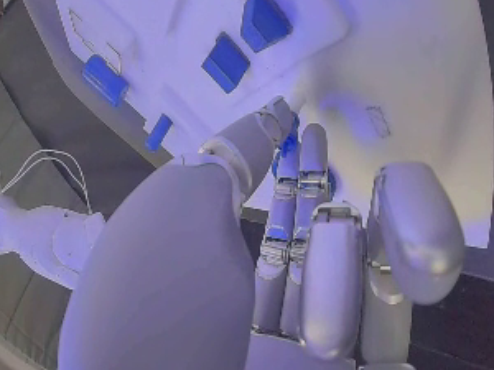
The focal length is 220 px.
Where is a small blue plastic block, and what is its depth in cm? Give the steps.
Position in the image: (265, 22)
Edges: (245, 2), (275, 42)
Apparent size = √((275 − 245)² + (42 − 2)²) = 50 px
Physical size ≈ 1.9 cm
Depth = focal length × physical size / apparent size = 220 × 1.9 / 50 = 8.4 cm
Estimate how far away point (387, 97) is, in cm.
9.3
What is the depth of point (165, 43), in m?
0.157
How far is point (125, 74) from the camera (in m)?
0.249
